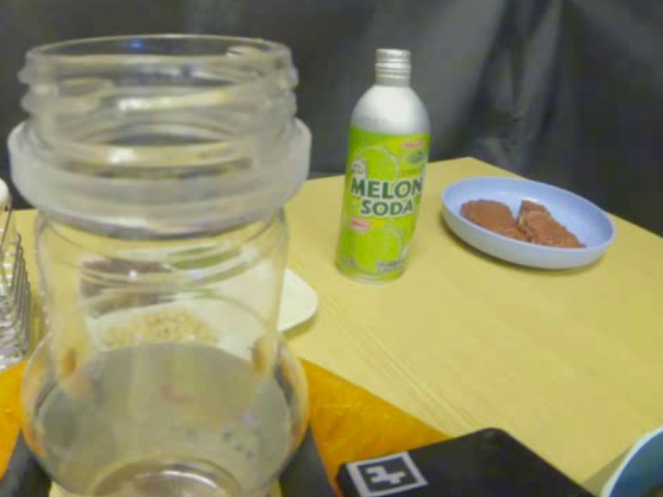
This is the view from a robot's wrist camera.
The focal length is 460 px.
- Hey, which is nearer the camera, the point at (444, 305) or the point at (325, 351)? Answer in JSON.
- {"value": "point at (325, 351)"}
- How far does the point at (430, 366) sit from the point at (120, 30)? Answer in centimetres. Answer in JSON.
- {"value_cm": 57.6}
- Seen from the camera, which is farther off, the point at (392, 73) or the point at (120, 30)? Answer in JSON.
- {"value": "point at (120, 30)"}
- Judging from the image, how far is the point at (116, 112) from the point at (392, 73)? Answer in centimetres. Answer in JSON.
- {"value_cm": 27.4}
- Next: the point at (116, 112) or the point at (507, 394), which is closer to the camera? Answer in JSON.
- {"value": "point at (116, 112)"}
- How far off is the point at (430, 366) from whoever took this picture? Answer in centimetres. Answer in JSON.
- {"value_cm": 28.1}
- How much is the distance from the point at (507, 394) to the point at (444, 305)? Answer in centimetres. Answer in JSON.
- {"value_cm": 10.4}
